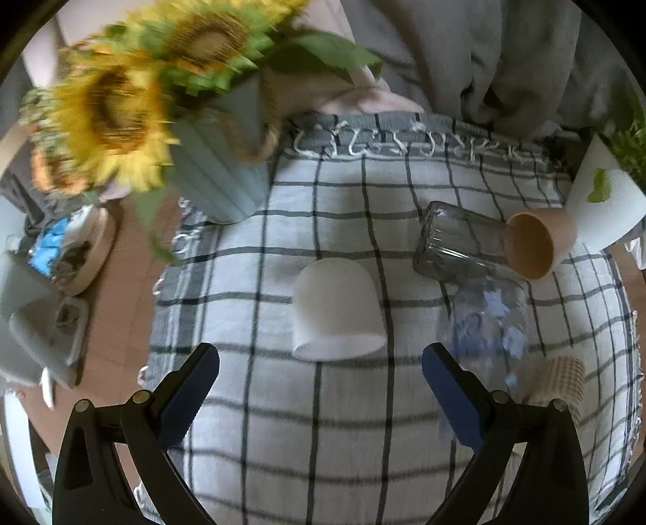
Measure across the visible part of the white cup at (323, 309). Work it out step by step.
Real size ≈ 6.3 cm
Edges: (291, 312), (380, 305)
Size in the image = √((380 − 291)² + (312 − 305)²) = 89 px
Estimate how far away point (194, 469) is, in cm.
16.0
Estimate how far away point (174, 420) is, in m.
0.064
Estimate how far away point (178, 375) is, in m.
0.077
